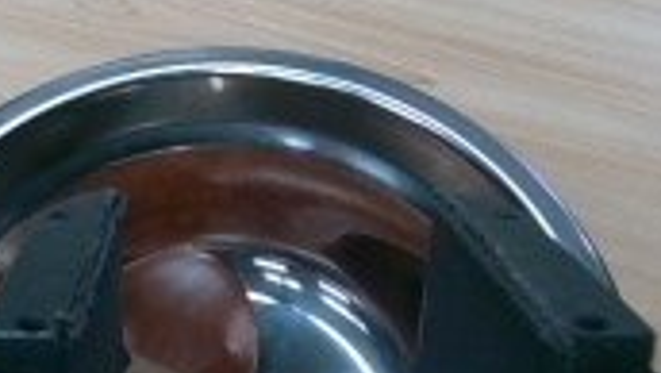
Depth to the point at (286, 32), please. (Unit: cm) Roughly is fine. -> About 26 cm.
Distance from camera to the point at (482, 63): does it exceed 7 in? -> yep
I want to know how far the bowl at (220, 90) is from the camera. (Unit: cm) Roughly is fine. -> Its depth is about 17 cm.
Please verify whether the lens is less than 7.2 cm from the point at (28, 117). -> nope
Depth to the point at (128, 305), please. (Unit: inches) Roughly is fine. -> Looks like 7 in.
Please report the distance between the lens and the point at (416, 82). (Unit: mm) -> It's 245 mm away.
